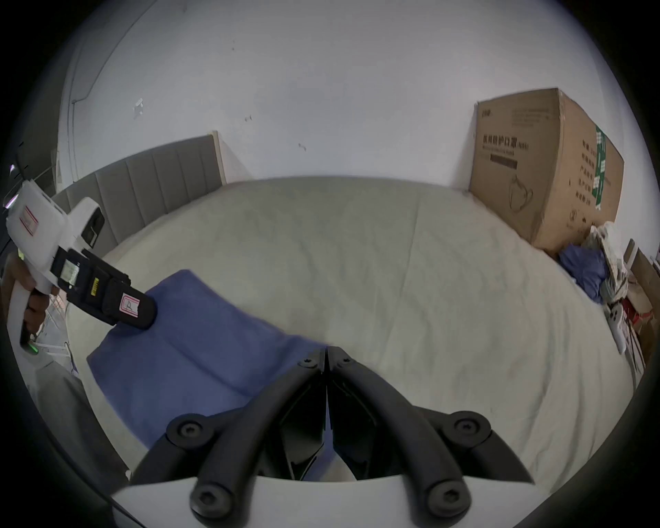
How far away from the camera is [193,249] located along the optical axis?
1.276ft

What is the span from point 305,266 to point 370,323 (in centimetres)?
14.9

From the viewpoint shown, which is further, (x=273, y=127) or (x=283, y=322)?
(x=273, y=127)

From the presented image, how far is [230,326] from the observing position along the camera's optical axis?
21.5 centimetres

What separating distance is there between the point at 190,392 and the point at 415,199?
2.426 ft

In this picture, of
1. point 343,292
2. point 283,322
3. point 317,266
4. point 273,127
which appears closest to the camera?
point 283,322

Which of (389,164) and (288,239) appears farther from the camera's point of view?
(389,164)

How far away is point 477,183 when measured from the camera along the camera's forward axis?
2.388ft

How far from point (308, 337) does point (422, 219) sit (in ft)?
1.360

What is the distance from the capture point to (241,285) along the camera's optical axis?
28.5 cm

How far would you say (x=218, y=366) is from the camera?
0.173 m

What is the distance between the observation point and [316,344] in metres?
0.201

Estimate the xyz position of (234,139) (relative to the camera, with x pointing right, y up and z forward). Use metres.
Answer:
(-0.609, 0.793, 0.979)

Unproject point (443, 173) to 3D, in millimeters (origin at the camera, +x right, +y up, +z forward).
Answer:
(599, 482, 852)

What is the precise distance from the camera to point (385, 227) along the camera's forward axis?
42.7 centimetres

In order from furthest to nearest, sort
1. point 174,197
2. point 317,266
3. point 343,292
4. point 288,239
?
point 174,197 → point 288,239 → point 317,266 → point 343,292

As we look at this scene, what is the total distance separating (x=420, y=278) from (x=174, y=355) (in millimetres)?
363

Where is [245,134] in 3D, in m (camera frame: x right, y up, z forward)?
(-0.515, 0.795, 0.951)

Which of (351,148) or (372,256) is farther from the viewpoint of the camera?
(351,148)

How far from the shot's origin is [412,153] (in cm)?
84.1

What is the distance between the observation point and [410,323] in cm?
21.7

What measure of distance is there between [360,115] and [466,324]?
101.1 cm

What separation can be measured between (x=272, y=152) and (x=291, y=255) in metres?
0.951
